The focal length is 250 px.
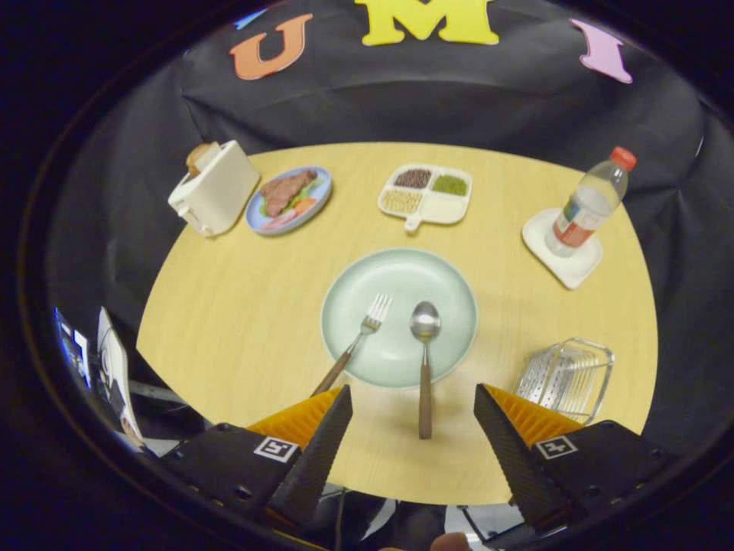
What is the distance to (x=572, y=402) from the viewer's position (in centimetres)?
18.6

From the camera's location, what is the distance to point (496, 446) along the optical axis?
3.10 inches

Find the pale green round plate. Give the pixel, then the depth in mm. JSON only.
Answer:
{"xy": [452, 283], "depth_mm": 312}

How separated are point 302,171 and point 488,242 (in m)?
0.42

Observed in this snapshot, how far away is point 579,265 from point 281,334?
47.4cm

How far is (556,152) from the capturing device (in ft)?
1.53

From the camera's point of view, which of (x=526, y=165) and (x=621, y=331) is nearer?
(x=621, y=331)

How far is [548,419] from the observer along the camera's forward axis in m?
0.07

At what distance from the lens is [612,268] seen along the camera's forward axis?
0.26m

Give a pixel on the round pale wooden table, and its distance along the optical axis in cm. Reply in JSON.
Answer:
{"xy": [229, 321], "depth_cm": 36.9}

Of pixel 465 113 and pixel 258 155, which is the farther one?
pixel 258 155

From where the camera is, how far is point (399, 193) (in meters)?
0.43

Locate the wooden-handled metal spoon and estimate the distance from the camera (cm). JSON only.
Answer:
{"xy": [425, 360], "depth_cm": 25.9}

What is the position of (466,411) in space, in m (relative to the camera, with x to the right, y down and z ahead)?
(0.106, 0.184, 0.229)

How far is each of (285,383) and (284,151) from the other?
2.502 feet

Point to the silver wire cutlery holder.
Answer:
[565,378]

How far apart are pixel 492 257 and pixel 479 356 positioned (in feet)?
0.56

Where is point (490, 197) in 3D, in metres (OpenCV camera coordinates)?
(0.226, -0.173, 0.402)

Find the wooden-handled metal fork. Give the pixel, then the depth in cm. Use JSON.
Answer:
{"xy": [355, 345], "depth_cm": 28.3}

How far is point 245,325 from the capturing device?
1.176ft

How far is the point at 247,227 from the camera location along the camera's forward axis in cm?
48.9

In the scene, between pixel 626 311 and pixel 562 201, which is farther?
pixel 562 201
